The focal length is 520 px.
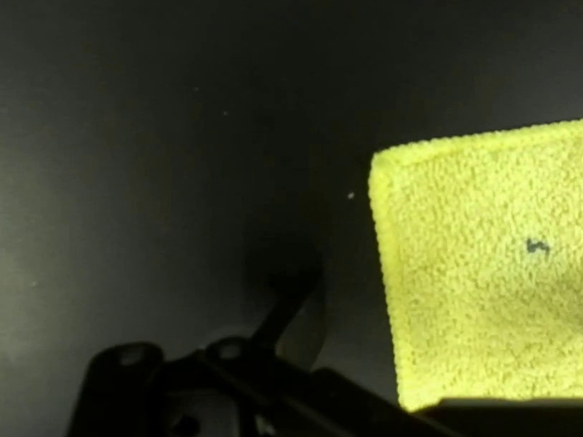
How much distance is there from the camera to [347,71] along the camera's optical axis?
0.14 meters

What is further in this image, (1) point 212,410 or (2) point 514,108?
(2) point 514,108

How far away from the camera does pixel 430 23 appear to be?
0.453 ft

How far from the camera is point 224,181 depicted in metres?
0.15

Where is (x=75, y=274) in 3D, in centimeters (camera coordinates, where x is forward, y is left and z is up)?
(15.3, 5.9, -1.5)

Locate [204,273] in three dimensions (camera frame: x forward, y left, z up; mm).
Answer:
(153, 24, -15)

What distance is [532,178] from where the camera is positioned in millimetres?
144

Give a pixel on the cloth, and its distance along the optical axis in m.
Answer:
(505, 193), 0.145 m

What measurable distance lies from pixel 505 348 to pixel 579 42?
9.2cm

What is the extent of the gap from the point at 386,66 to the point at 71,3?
0.08 m

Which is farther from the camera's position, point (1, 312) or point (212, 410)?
point (1, 312)

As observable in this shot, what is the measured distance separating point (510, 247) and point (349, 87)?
6.6 cm

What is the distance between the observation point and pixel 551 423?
0.09 m

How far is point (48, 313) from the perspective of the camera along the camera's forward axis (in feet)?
0.51

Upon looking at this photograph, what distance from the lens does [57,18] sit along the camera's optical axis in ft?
0.46

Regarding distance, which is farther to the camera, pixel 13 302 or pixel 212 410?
pixel 13 302

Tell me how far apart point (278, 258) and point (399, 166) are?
43 mm

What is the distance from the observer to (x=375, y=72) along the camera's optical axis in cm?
14.1
